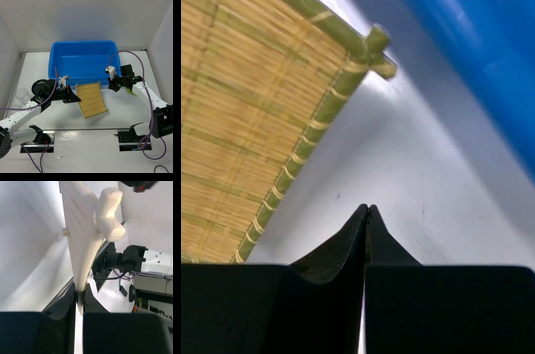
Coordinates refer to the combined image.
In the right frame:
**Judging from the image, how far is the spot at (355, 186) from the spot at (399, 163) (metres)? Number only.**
0.042

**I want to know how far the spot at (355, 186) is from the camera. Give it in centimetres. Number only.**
26.2

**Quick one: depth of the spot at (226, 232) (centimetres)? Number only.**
22.6

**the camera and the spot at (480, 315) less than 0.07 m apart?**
Yes

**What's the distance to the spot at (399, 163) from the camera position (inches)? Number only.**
10.0

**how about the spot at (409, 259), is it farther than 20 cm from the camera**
No

